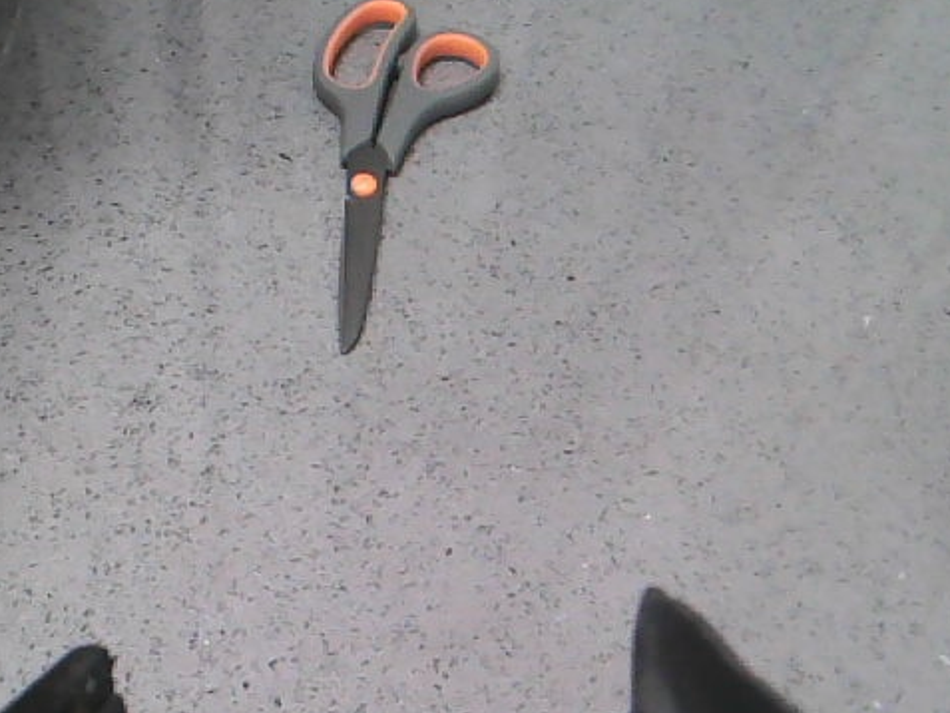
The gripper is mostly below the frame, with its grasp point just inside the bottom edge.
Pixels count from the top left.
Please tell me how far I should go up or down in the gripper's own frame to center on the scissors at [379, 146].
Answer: 4.3 cm up
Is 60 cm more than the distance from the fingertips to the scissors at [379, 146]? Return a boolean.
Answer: true
